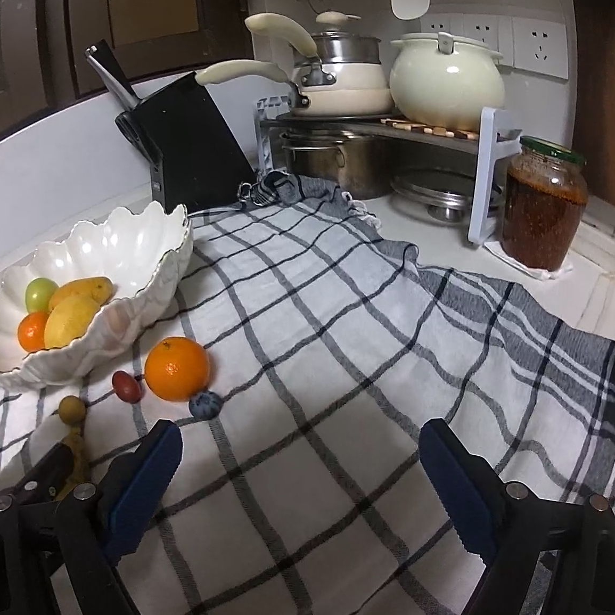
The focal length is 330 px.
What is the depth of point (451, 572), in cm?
11.7
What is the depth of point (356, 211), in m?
0.429
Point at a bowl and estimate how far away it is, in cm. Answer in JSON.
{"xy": [142, 251], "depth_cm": 35.9}
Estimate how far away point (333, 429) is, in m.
0.194
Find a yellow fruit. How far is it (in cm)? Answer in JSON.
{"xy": [98, 289], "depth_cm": 29.2}
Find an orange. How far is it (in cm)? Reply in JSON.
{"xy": [178, 362], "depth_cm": 20.3}
